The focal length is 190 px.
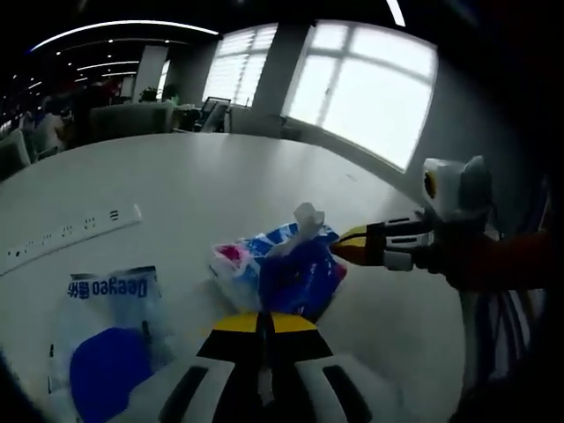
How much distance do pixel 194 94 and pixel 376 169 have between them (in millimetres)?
3861

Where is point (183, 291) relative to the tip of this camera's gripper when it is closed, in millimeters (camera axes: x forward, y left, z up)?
(22, 79, -11)

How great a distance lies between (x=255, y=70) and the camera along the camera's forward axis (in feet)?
7.08

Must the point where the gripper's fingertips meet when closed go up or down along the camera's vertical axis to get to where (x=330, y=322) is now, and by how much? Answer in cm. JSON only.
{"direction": "down", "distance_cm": 4.5}

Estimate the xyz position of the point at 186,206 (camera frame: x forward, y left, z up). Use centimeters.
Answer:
(24.4, 12.5, 2.3)

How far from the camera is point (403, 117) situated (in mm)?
1228

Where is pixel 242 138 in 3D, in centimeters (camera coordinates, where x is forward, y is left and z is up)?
(64.1, 11.8, 31.2)

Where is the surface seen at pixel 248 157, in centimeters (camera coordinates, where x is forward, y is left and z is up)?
(46.7, 6.7, 17.1)

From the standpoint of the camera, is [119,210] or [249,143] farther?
[249,143]

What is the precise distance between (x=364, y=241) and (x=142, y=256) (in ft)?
0.78

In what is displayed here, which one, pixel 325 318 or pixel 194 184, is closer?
pixel 325 318

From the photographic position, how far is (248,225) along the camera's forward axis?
24.5 cm

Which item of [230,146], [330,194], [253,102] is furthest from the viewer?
[253,102]

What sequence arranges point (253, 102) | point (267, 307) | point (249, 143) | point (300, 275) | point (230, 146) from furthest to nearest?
point (253, 102) > point (249, 143) > point (230, 146) > point (300, 275) > point (267, 307)

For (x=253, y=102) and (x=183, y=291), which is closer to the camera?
(x=183, y=291)

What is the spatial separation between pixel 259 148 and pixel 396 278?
0.52 m

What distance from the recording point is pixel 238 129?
3.787 ft

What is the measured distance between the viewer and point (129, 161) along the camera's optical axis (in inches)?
12.71

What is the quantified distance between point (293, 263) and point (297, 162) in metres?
0.45

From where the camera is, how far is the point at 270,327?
0.09 m

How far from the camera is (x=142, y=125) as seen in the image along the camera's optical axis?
0.65 m

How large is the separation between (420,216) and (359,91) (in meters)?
1.99

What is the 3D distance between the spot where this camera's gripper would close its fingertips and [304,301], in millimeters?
26

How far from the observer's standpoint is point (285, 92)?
6.348 feet

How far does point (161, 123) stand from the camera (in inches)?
27.78

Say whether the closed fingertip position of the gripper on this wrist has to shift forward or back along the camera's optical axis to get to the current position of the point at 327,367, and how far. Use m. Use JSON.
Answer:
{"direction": "back", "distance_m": 0.072}

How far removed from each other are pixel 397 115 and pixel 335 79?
0.82 m
